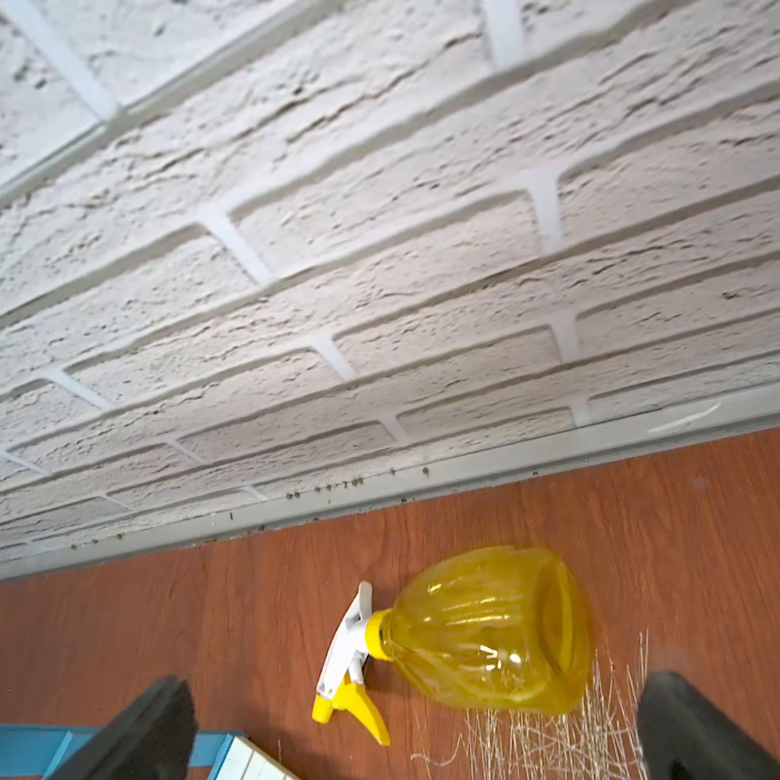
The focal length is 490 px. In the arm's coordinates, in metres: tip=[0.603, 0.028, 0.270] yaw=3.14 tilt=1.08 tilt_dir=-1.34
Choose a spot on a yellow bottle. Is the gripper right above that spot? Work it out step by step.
Yellow bottle: at (485, 627)
Spot straight below the gripper: (588, 744)
Error right in the image ~ -0.040 m
Error up in the image ~ 0.052 m
Image right, in the arm's axes = (cos(yaw), sin(yaw)) = (cos(3.14), sin(3.14)) = (-1.000, 0.002)
Image up, in the arm's axes = (-sin(yaw), cos(yaw)) = (-0.002, -1.000)
Move = error right * image right + error up * image up = -0.040 * (-1.000, 0.002) + 0.052 * (-0.002, -1.000) = (0.040, -0.052) m
Target = tip + move = (0.603, 0.028) + (0.040, -0.052) = (0.643, -0.024) m
Length of the move = sqrt(0.040**2 + (-0.052)**2) = 0.066 m
Lined up (within 0.02 m)? 0.066 >= 0.02, so no
